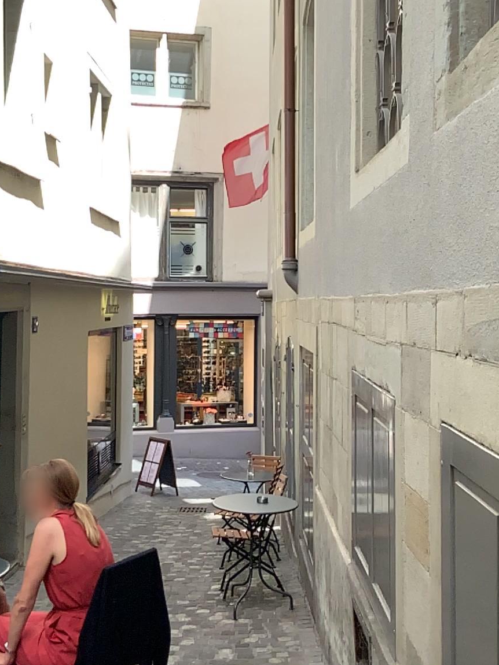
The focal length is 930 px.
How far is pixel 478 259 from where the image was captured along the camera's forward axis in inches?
81.8

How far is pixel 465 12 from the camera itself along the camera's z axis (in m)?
2.37

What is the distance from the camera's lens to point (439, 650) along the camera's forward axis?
2.37 metres

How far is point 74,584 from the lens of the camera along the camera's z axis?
3.64m

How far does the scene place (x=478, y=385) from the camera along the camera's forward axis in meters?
2.05

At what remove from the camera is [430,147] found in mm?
2556

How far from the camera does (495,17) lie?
2.26 m

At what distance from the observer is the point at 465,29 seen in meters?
2.36

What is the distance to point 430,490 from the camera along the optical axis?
2524 mm
